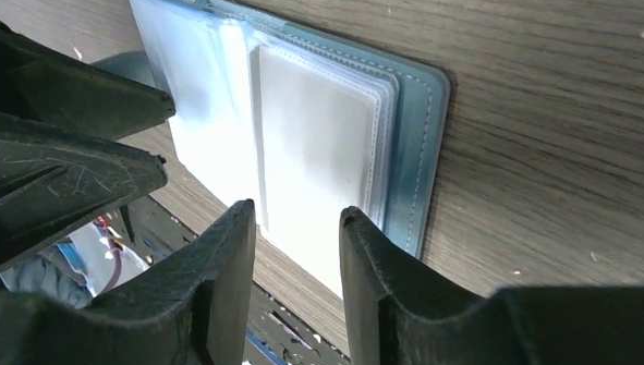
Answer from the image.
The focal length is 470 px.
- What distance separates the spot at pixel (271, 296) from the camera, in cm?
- 27 centimetres.
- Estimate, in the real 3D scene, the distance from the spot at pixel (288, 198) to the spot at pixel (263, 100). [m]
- 0.04 metres.
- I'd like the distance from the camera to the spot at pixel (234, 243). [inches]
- 4 inches.
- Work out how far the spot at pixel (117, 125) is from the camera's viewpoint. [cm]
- 22 centimetres.
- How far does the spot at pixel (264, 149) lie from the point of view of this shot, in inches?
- 7 inches.
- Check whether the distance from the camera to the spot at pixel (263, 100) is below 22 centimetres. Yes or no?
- Yes.
